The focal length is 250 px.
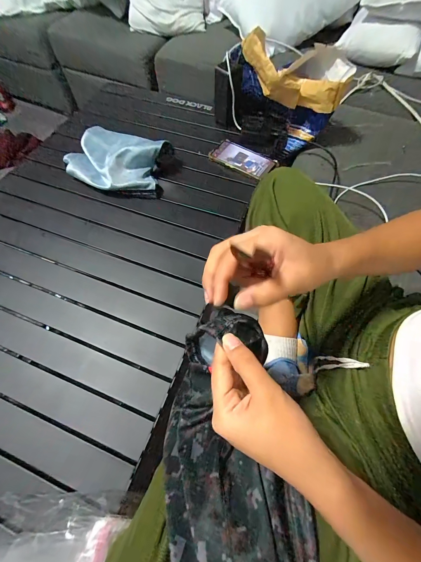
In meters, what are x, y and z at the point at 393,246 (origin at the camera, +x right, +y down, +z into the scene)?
(0.203, -0.038, 0.279)

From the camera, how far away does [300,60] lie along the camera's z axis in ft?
2.053

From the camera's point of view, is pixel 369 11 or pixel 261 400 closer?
pixel 261 400

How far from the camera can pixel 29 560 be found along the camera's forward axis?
28.5 centimetres

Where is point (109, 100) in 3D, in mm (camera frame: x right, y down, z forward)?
(-528, -946, 1318)

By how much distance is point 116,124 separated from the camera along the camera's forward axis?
1.461m

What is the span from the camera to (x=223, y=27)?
41.09 inches

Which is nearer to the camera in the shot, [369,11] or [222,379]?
[222,379]

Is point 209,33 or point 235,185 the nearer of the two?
point 235,185

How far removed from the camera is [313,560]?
0.226 metres

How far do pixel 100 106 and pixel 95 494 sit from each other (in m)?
1.666

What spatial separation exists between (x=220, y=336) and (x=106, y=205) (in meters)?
0.495

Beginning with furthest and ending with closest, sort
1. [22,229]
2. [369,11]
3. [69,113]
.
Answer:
[69,113], [369,11], [22,229]

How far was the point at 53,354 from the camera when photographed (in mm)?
421

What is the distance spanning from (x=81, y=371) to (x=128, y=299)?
14.1 cm

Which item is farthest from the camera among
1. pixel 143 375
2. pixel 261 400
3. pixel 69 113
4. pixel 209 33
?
pixel 69 113

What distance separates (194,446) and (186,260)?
32.1cm

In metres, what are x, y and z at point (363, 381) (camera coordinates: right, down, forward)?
(0.207, 0.136, 0.339)

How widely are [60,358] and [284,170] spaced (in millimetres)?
510

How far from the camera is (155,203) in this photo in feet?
1.897

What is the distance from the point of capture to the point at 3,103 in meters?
1.394

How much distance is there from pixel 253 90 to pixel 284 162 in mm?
203

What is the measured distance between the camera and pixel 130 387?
0.401 meters
